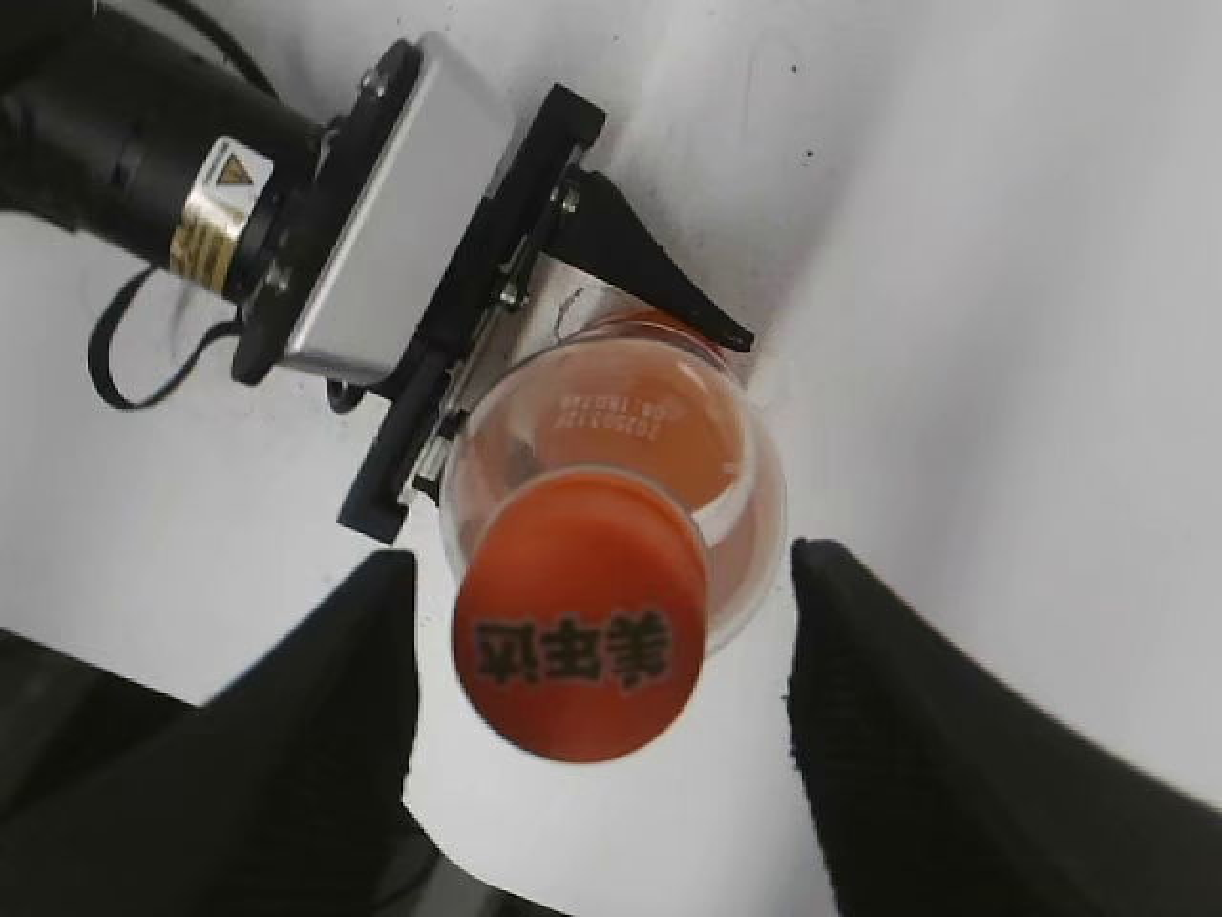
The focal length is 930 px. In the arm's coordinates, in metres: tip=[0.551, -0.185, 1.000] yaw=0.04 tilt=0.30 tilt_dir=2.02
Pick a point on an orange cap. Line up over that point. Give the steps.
Orange cap: pixel (577, 639)
Going straight down, the gripper lands at: (606, 620)
Error right in the picture: about -0.001 m
Error up in the picture: about 0.005 m, ignoring height (the point only appears below the landing spot because of the viewpoint)
Picture right, in the arm's axes = (cos(yaw), sin(yaw)) = (cos(0.04), sin(0.04)) = (0.999, 0.040)
Picture up, in the arm's axes = (-sin(yaw), cos(yaw)) = (-0.040, 0.999)
Move = error right * picture right + error up * picture up = -0.001 * (0.999, 0.040) + 0.005 * (-0.040, 0.999) = (-0.001, 0.005) m
Target = tip + move = (0.551, -0.185) + (-0.001, 0.005) = (0.550, -0.180) m
Length of the move = sqrt((-0.001)^2 + 0.005^2) = 0.005 m
Lined up before moving (within 0.02 m)? 0.005 < 0.02, so yes
